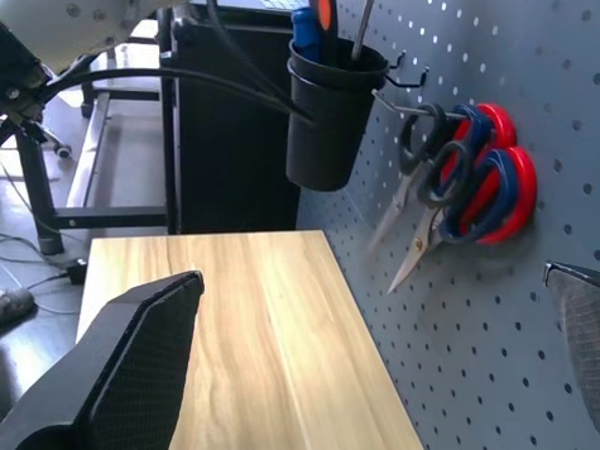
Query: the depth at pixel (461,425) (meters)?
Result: 0.350
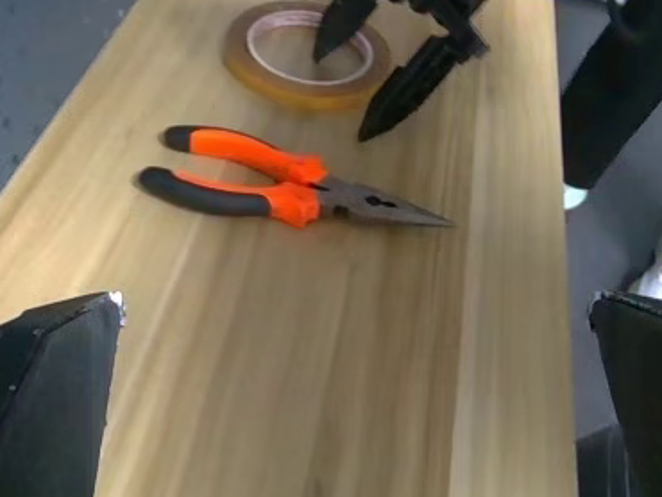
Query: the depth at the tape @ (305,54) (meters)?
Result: 0.459
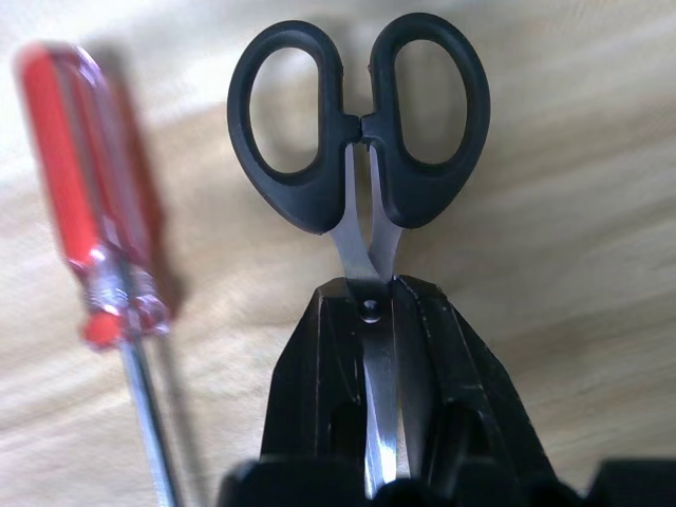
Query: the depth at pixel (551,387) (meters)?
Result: 0.119
